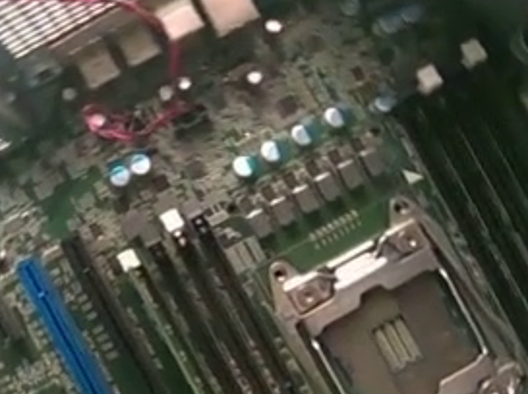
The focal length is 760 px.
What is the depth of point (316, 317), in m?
0.304
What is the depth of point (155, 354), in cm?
31.4
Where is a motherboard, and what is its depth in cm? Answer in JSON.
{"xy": [327, 296], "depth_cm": 30.9}
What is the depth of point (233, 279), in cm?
30.7
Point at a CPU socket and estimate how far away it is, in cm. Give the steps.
Location: (391, 325)
Edge pixels: (317, 380), (480, 292)
Size in pixels = sqrt((480 - 317)^2 + (380 - 292)^2) = 185 px
Real size ≈ 7.5 cm
Depth = focal length * real size / size in pixels = 760 * 7.5 / 185 = 30.8 cm
